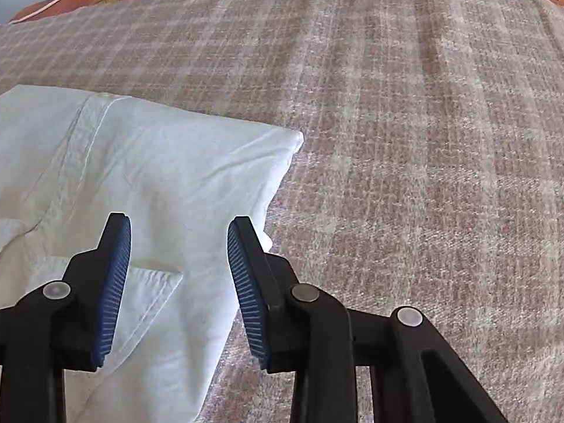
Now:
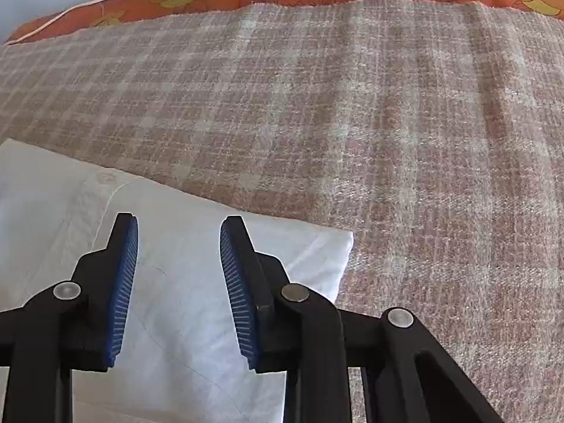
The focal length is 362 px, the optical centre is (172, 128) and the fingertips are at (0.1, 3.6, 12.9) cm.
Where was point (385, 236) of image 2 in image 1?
[331, 141]
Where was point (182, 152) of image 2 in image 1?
[166, 90]
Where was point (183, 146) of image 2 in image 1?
[167, 85]
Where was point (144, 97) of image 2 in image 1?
[136, 54]
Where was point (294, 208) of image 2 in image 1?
[257, 118]
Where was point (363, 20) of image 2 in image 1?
out of view
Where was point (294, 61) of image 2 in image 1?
[263, 22]
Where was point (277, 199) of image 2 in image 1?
[243, 114]
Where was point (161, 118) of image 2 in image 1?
[150, 67]
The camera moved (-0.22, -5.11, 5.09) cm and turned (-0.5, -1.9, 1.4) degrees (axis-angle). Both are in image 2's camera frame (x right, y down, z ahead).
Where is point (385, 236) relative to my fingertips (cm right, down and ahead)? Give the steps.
In image 1: (331, 141)
Lens distortion: too large to triangulate
Estimated depth ~ 15.4 cm
Right of the camera ~ 10.7 cm
Down from the camera ~ 5.5 cm
From the fingertips = (right, down, depth) - fingertips = (10.7, 5.5, 15.4) - (0.1, 3.6, 12.9) = (10.6, 1.9, 2.5) cm
Between the fingers? no
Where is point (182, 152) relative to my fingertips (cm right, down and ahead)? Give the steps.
In image 1: (166, 90)
Lens distortion: small
Corrected for the turn = (166, 90) rotated by (0.5, 1.9, -1.4) degrees = (177, 87)
Shift in y = 87 - 152 = -65 px
Pixels from centre = 87 - 128 = -41 px
Depth = (focal length * move down - pixels from centre * move ahead) / shift = (362 * (-5.11) - (-41) * 5.09) / (-65) = (-1849.82 - (-208.69)) / (-65) = -1641.13 / (-65) = 25.2 cm
Right of the camera = (x - centre x) * depth / focal length = (182 - 172) * 25.2 / 362 = 0.7 cm
Down from the camera = (y - centre y) * depth / focal length = (152 - 128) * 25.2 / 362 = 1.7 cm
From the fingertips = (right, down, depth) - fingertips = (0.7, 1.7, 25.2) - (0.1, 3.6, 12.9) = (0.6, -1.9, 12.3) cm
Between the fingers? no
